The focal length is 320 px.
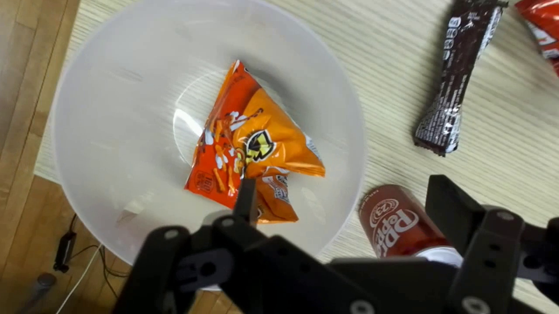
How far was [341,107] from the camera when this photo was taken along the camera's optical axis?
228 millimetres

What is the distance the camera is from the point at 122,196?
239 millimetres

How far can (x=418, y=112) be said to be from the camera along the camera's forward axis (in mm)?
286

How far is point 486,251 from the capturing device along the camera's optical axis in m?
0.090

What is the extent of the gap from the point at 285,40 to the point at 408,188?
0.186m

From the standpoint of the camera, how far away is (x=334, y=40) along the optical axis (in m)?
0.268

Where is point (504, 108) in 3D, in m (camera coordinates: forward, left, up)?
(0.284, -0.198, 0.043)

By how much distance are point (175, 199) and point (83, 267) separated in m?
1.149

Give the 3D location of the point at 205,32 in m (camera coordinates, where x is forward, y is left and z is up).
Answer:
(0.217, 0.051, 0.084)

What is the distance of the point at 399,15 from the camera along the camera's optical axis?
262mm

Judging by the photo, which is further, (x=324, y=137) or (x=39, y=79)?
(x=39, y=79)

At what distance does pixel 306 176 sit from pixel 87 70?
6.88 inches

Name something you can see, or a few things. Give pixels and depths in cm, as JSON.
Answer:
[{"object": "orange bag", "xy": [262, 144], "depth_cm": 21.5}, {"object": "dark bar", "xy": [454, 83], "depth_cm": 25.7}]

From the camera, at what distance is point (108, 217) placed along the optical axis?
0.223 metres

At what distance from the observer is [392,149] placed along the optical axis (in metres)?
0.296

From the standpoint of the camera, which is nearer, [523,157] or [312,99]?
[312,99]

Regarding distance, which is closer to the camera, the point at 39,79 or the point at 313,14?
the point at 313,14

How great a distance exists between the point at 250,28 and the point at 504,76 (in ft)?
0.730
